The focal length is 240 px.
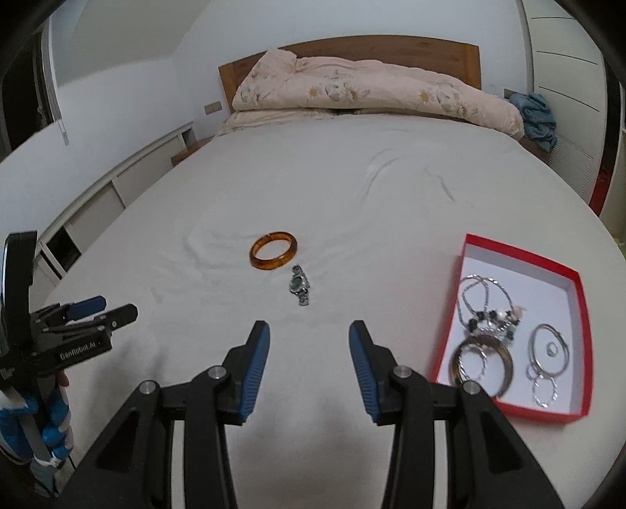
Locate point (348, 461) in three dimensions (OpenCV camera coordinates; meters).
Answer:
(0.032, 0.166, 0.151)

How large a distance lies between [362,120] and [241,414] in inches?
44.87

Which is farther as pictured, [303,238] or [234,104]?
[234,104]

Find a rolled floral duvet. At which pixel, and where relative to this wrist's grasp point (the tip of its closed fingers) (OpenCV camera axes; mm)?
[372, 93], offset (291, -845, 777)

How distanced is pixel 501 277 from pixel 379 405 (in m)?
0.289

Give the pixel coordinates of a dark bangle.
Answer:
[508,375]

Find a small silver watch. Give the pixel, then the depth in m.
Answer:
[300, 284], 0.300 m

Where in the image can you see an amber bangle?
(273, 250)

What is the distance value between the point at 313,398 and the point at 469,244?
0.265 meters

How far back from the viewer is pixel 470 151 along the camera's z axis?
0.571 meters

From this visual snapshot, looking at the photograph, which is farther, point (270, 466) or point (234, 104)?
point (234, 104)

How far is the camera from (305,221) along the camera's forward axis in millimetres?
406

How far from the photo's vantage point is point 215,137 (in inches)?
50.33

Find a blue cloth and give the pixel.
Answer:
(538, 114)

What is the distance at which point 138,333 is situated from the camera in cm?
28.4

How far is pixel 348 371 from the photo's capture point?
8.44 inches

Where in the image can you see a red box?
[578,313]

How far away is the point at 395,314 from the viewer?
0.823 feet

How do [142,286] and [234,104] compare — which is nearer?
[142,286]

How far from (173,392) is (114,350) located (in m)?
0.336

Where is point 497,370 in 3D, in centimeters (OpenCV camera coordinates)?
(18.8, 10.8, 17.0)

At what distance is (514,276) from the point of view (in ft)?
0.781

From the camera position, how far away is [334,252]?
33.8 cm
